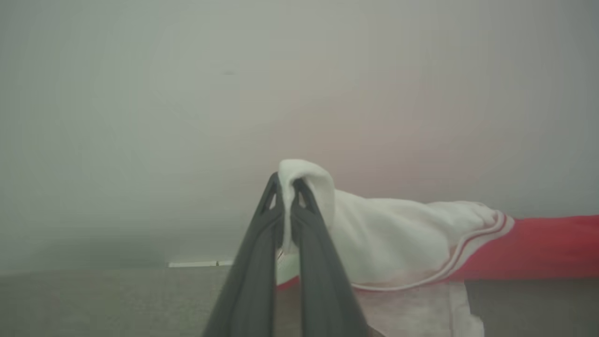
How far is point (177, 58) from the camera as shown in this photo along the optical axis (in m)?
0.256

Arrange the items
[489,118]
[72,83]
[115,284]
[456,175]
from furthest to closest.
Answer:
[456,175] > [489,118] > [72,83] > [115,284]

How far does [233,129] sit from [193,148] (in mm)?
63

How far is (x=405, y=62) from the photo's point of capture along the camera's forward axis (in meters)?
0.266

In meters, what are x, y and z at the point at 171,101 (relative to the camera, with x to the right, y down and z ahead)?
(-0.156, -0.071, 0.280)

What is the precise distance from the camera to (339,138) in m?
0.312

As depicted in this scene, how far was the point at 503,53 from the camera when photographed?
264 mm

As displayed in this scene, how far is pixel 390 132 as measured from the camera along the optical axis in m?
0.309

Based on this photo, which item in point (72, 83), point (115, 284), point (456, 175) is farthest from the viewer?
point (456, 175)

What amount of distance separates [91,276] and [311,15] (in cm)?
35.8

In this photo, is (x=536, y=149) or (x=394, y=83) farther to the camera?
(x=536, y=149)

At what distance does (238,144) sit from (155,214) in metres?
0.198

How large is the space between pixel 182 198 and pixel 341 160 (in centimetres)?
25.2

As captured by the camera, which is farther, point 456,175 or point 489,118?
point 456,175

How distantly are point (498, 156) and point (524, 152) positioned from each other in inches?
1.68

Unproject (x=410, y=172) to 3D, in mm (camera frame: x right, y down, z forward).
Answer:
(167, 19, 343)

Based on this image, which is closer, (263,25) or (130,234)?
(263,25)

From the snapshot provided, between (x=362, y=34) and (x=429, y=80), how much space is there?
0.101 m

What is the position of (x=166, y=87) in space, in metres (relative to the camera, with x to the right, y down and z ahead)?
(-0.158, -0.087, 0.272)

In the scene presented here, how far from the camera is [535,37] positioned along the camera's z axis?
256 millimetres

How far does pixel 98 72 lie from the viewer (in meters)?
0.260

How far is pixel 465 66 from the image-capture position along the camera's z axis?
270 mm

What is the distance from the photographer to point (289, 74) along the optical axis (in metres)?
0.268
